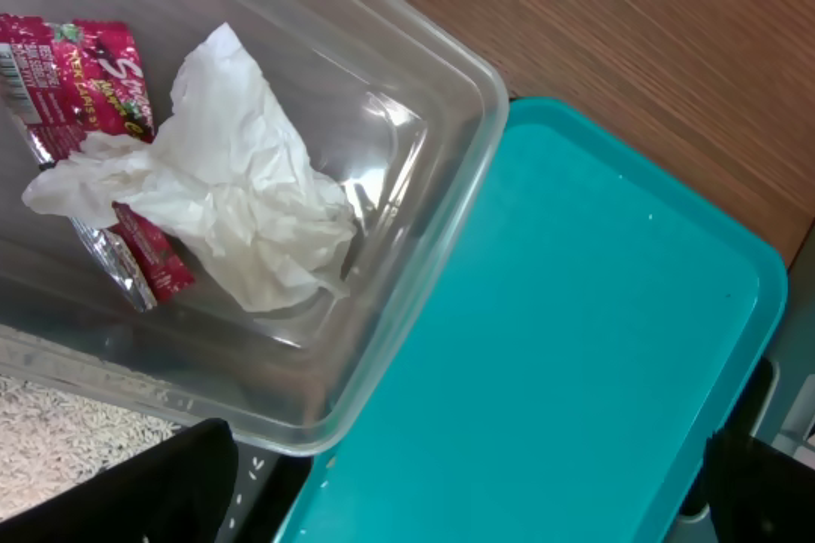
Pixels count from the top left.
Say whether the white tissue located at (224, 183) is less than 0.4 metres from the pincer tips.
yes
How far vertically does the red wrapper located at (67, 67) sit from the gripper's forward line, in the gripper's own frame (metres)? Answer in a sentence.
The TCP, moving up or down in the tool frame to center on the red wrapper located at (67, 67), needs to go 0.059 metres up.
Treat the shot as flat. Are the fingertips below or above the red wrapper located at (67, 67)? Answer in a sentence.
In the shot, the fingertips are below the red wrapper located at (67, 67).
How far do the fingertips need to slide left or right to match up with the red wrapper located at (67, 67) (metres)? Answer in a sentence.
Taken left-right from the claw, the red wrapper located at (67, 67) is located 0.183 metres to the left.
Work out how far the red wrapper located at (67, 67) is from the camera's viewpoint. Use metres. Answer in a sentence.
The camera is separated from the red wrapper located at (67, 67) by 0.220 metres.
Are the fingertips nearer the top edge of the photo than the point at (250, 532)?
Yes.
